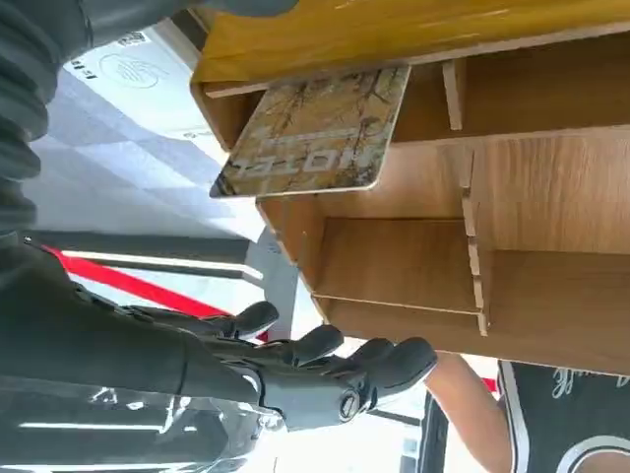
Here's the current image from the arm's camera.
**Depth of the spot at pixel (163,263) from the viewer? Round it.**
4.06 m

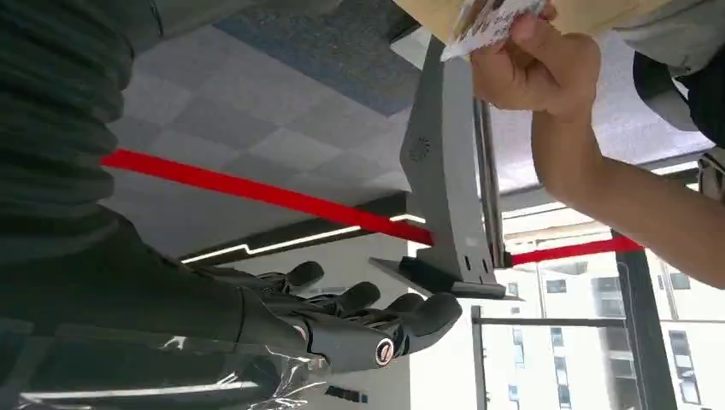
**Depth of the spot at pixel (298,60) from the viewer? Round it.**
1.71 m

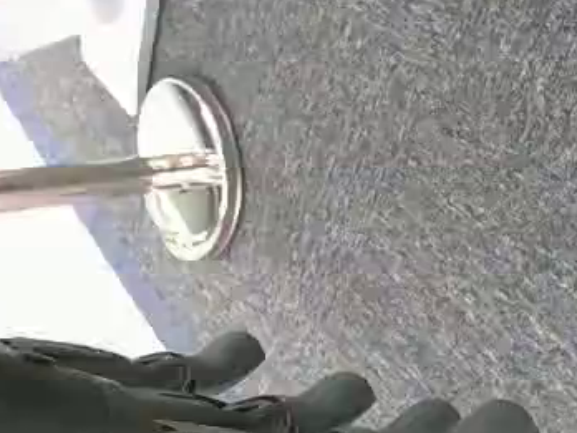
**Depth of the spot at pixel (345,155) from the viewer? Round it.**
0.97 m

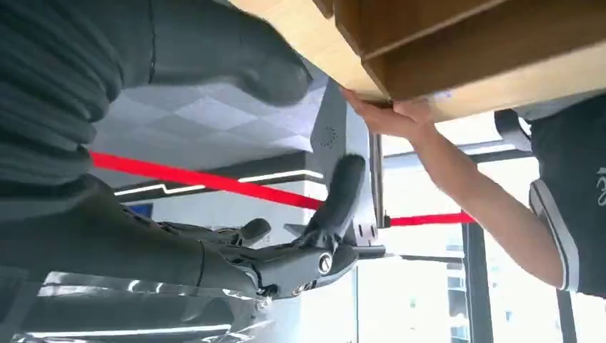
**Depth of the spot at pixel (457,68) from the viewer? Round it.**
0.16 m

